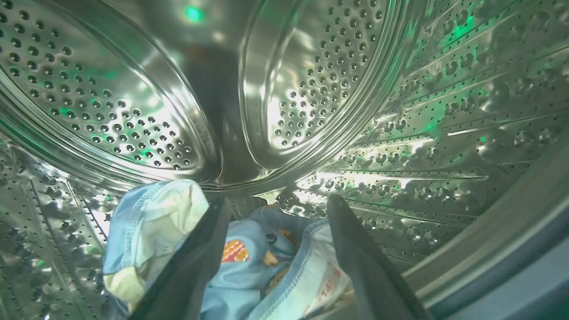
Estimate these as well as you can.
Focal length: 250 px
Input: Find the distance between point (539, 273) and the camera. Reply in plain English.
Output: 81 millimetres, roughly.
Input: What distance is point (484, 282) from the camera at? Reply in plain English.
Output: Close to 95 millimetres.
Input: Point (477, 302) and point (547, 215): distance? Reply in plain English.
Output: 43 millimetres or so.
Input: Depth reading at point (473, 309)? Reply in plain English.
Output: It's roughly 96 millimetres from the lens.
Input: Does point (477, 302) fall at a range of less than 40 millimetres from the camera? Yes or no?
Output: no
